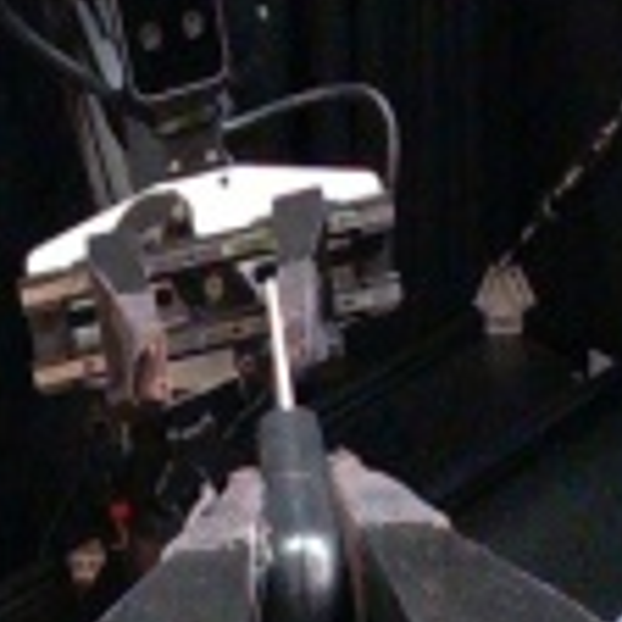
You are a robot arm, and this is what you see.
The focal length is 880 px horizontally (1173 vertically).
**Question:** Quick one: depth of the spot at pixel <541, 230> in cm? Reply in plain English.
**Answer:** I'd estimate 100.4 centimetres.

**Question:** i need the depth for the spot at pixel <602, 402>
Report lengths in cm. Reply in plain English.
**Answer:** The depth is 87.0 centimetres.

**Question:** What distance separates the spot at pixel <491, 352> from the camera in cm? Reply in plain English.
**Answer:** I'd say 100.2 centimetres.

